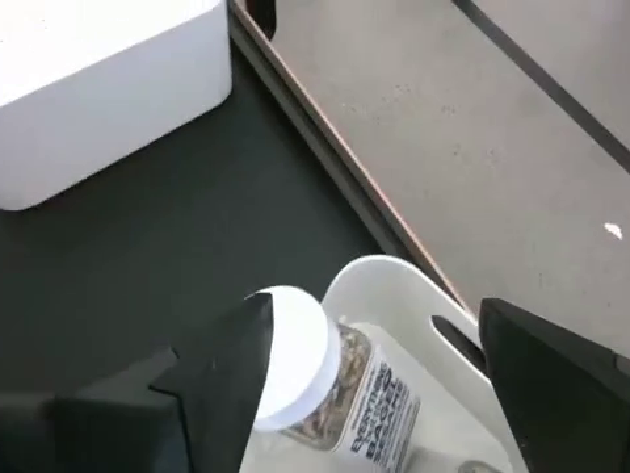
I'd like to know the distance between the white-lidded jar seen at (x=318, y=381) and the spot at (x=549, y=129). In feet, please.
4.9 ft
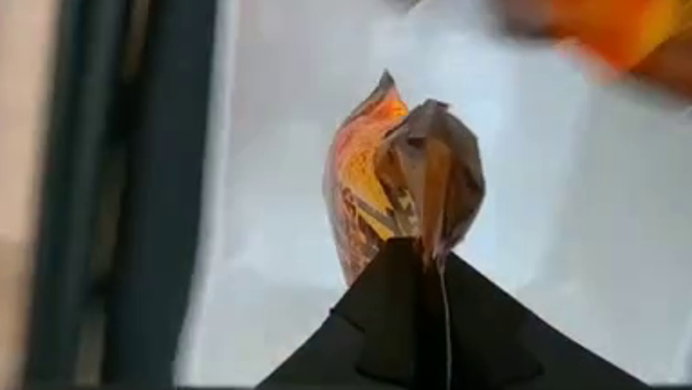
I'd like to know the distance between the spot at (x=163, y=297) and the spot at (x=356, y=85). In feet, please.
0.4 ft
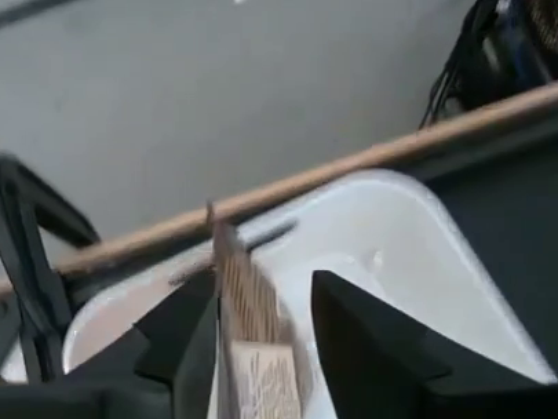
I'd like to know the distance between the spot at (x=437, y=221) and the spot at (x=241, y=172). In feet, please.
3.1 ft
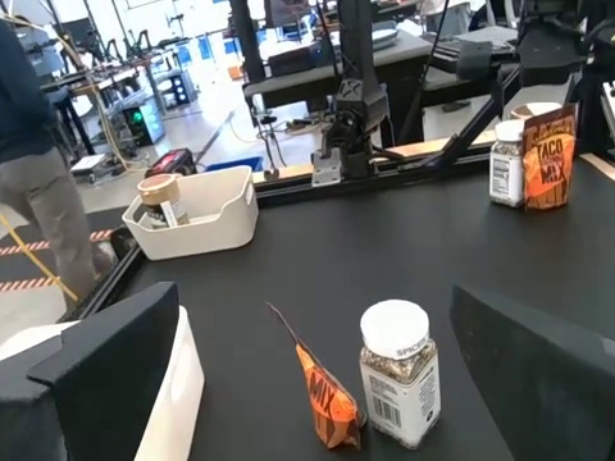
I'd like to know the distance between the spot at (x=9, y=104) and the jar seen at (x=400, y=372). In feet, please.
5.1 ft
